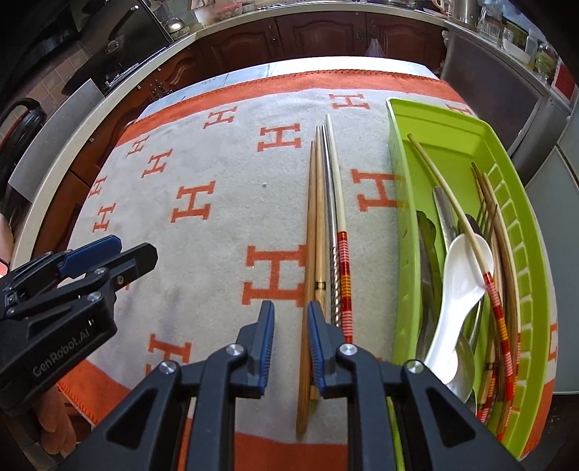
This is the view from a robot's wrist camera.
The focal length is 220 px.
Input: For the log: distance between the point at (412, 146) and the point at (222, 217)? In cm, please.
Output: Around 19.5 centimeters.
Input: For the log: distance between the point at (269, 249) and the point at (263, 431)? In cm, please.
Output: Around 13.3 centimeters.
Input: For the log: distance between the point at (255, 274) and the point at (288, 162)? In cm, please.
Output: Around 10.8 centimeters.
Input: Say whether the point at (288, 162) is located less than 13 centimeters from the camera that shot this. (yes/no)
Output: no
Input: What is the depth value of the point at (412, 146)? In cm, please.
Output: Close to 17.8 centimeters.
Input: Give me the depth of the point at (222, 217). In cm, please.
Output: 18.4 centimeters from the camera.
Input: Depth of the point at (269, 249) from the viewer? In cm, please.
Output: About 16.4 centimeters from the camera.
